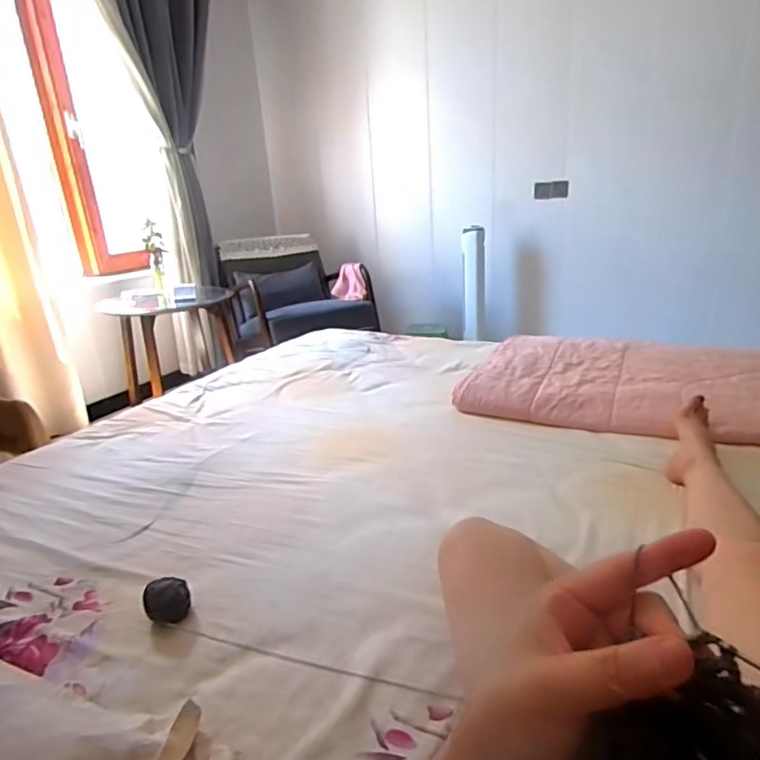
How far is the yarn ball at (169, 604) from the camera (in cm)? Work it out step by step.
Opposite edges: (141, 601), (191, 601)
Physical size ~ 6.6 cm
Apparent size = 191 - 141 = 50 px
Focal length ~ 560 px
Distance from the camera = focal length * physical size / apparent size = 560 * 6.6 / 50 = 73.9 cm
